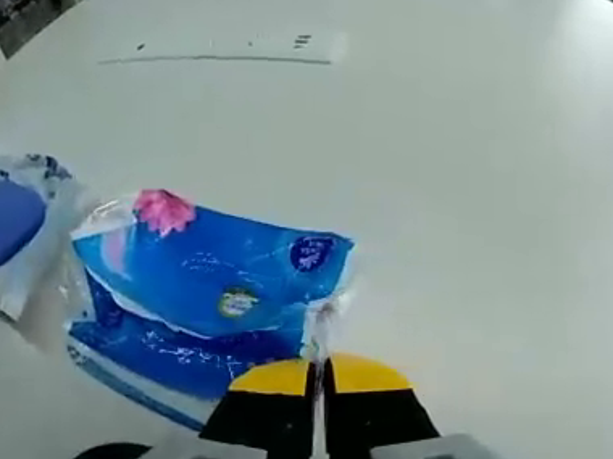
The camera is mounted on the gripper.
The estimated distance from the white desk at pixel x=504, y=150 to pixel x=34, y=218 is 0.323 meters.
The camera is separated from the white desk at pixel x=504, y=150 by 0.193 meters.
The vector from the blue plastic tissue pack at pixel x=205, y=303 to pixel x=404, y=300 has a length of 0.087 meters.
